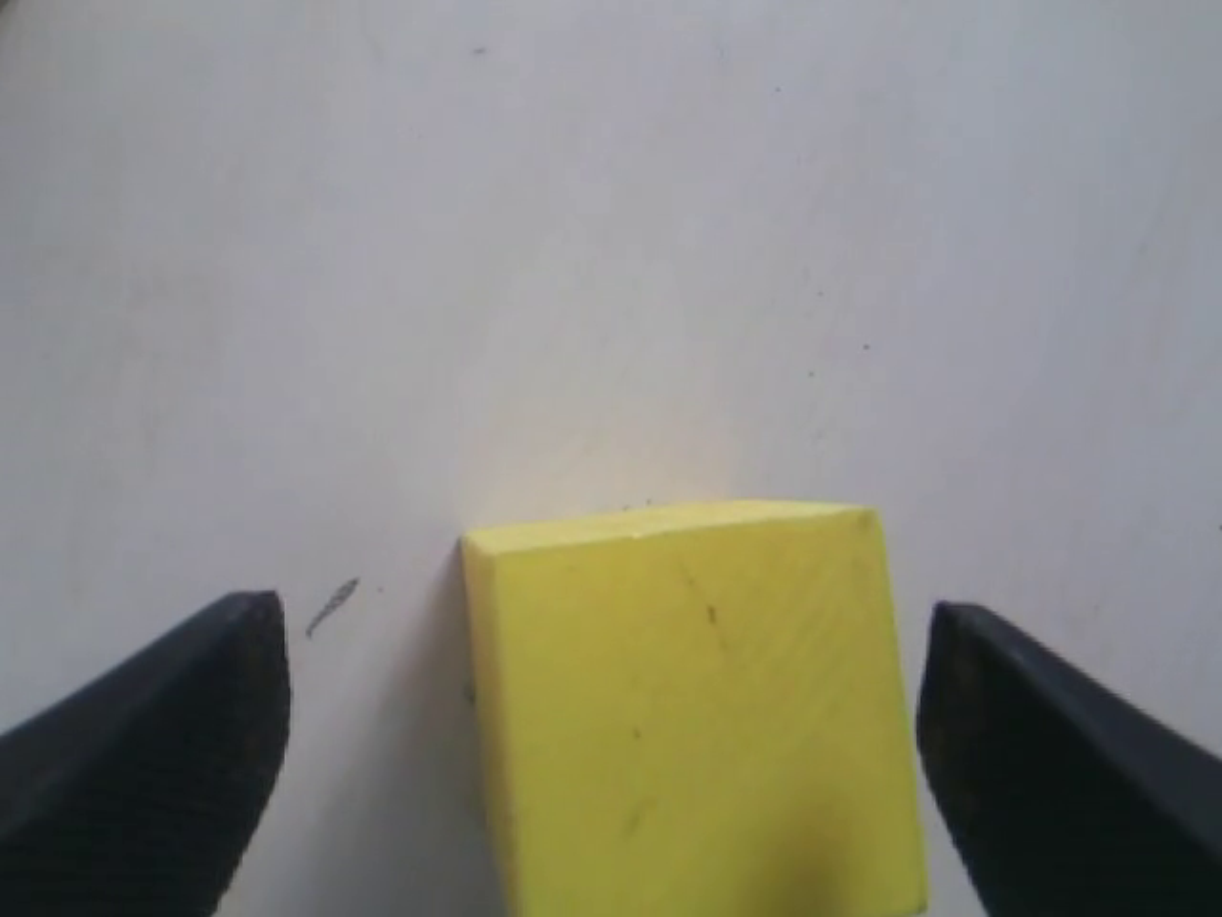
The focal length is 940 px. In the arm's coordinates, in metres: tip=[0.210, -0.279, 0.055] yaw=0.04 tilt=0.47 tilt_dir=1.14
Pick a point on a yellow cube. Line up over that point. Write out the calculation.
Yellow cube: pixel (688, 709)
Where the gripper would land: (604, 652)
Error right in the image ≈ 0.012 m
Error up in the image ≈ -0.007 m
Image right, in the arm's axes = (cos(yaw), sin(yaw)) = (cos(0.04), sin(0.04)) = (0.999, 0.040)
Image up, in the arm's axes = (-sin(yaw), cos(yaw)) = (-0.040, 0.999)
Move = error right × image right + error up × image up = 0.012 × (0.999, 0.040) + (-0.007) × (-0.040, 0.999) = (0.012, -0.007) m
New position = tip + move = (0.210, -0.279) + (0.012, -0.007) = (0.222, -0.286) m
Distance to move = √(0.012² + (-0.007)²) = 0.014 m
Lined up before moving (within 0.02 m)? 0.014 < 0.02, so yes
